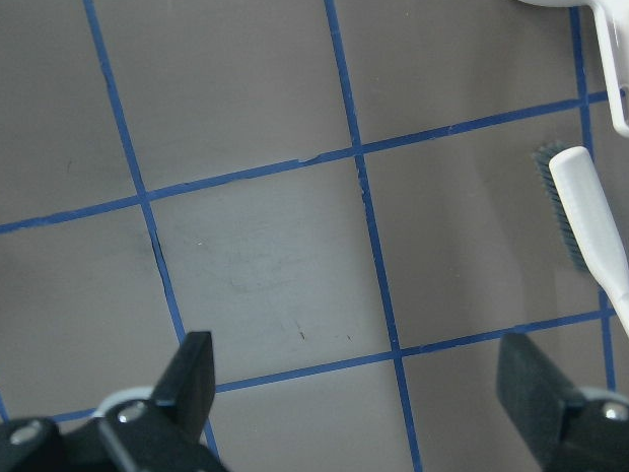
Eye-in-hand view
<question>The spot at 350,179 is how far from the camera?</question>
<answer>It's roughly 50.3 centimetres from the lens.</answer>
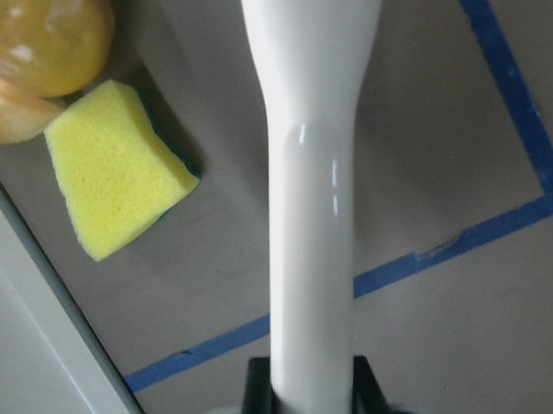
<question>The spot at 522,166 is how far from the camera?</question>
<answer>It's roughly 19.3 centimetres from the lens.</answer>
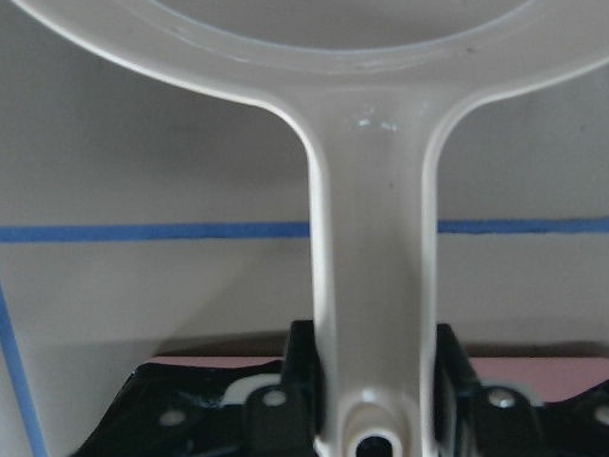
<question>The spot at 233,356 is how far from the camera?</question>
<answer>It's roughly 33.5 centimetres from the lens.</answer>
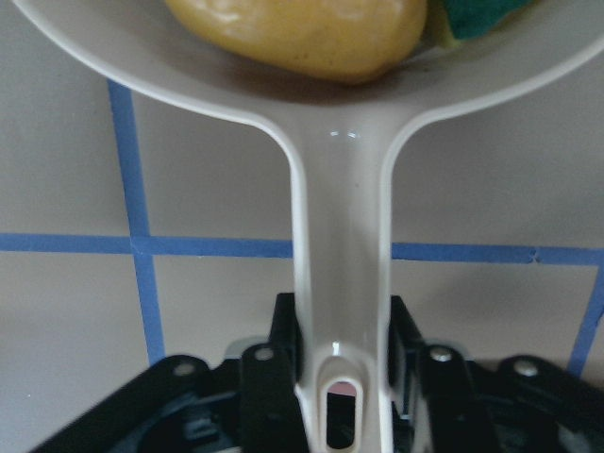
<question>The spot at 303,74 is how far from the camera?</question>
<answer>It's roughly 15.9 centimetres from the lens.</answer>
